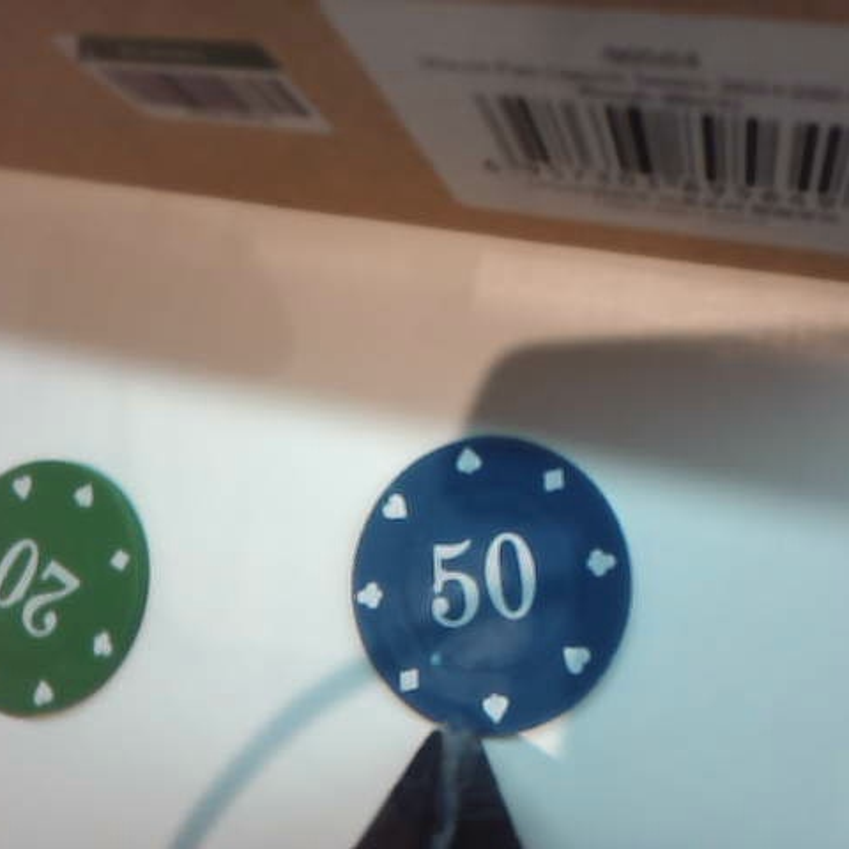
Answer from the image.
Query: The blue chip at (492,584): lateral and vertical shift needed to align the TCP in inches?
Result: Move 0.1 inches right and 0.3 inches up to align with the blue chip at (492,584).
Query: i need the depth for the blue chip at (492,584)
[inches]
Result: About 4.2 inches from the camera.
